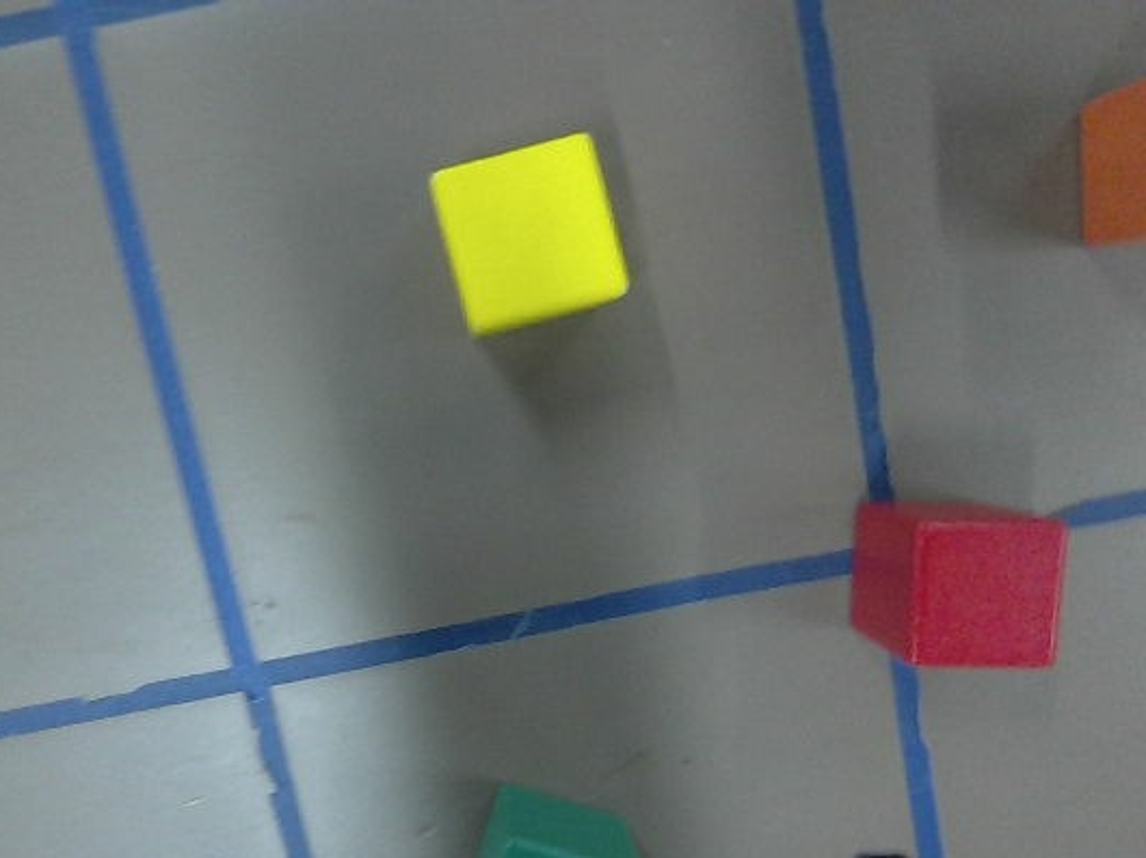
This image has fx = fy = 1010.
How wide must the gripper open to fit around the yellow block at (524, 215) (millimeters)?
The yellow block at (524, 215): about 52 mm.

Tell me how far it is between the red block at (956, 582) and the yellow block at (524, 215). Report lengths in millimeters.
roughly 183 mm

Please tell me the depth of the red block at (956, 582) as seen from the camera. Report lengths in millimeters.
Roughly 328 mm.

